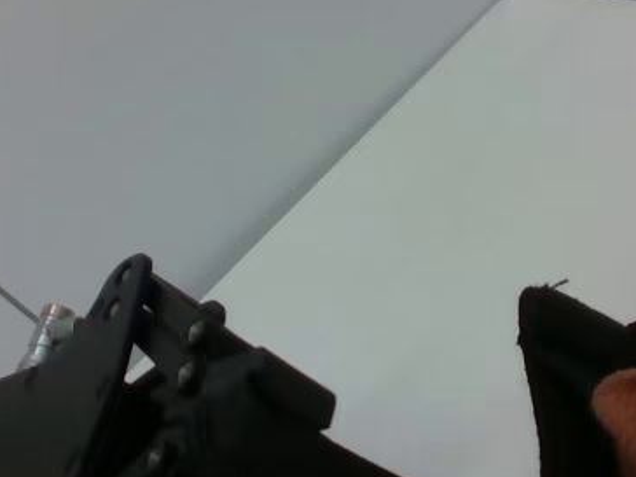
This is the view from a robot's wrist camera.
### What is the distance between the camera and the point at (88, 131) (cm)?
About 66.8 cm from the camera.

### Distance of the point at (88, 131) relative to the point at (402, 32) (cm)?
roughly 22.9 cm

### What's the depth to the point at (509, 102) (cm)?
Depth: 64.9 cm.

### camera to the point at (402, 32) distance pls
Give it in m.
Close to 0.736 m.

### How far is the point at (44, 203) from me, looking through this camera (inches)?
The point at (44, 203) sits about 26.4 in away.

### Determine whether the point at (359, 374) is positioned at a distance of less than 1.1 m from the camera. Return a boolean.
True

